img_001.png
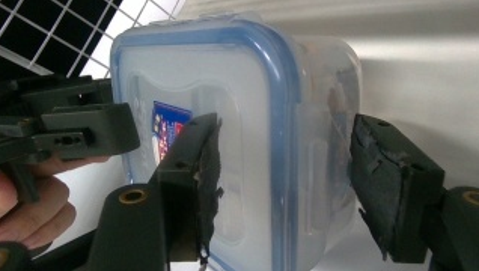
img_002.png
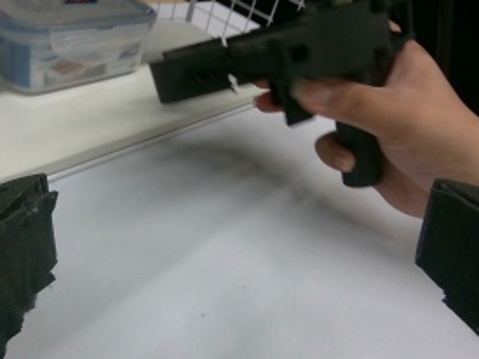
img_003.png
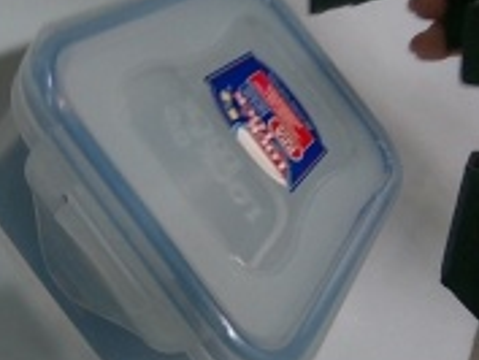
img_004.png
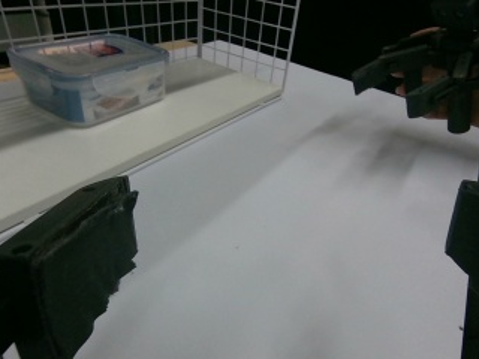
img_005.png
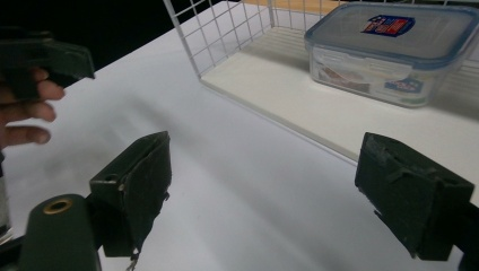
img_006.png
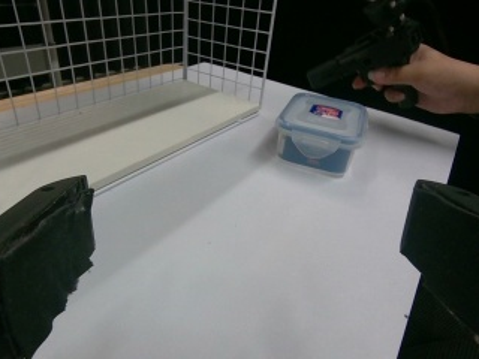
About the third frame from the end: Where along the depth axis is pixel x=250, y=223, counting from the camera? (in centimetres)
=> 24.4 cm
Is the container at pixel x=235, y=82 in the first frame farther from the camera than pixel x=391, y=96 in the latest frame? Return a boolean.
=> false
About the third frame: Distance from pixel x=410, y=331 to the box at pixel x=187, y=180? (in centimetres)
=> 17.1 cm
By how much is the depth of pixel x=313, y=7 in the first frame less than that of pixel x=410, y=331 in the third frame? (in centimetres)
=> 7.2 cm
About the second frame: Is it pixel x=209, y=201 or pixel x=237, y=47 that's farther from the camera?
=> pixel x=209, y=201
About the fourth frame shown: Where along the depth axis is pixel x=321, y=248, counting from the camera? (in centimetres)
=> 22.9 cm
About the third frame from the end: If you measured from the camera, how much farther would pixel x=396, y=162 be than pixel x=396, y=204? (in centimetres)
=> 6.1 cm
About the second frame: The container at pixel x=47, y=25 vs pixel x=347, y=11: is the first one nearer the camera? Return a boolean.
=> false
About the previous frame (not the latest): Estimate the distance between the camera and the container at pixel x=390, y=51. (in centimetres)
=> 18.8 cm
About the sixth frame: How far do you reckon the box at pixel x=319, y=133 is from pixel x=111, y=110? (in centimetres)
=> 26.5 cm
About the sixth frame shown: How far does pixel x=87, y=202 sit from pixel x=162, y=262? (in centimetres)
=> 16.1 cm
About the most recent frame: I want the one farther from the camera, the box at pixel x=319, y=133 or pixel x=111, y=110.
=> pixel x=111, y=110
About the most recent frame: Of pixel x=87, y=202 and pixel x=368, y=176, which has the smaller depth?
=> pixel x=87, y=202
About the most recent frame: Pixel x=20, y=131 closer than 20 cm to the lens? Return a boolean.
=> false
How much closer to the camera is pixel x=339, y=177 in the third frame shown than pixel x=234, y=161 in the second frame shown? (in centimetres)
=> 11.1 cm
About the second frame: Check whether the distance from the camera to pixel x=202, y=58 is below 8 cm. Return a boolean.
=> false
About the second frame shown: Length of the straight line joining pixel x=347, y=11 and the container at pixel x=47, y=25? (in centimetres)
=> 16.8 cm
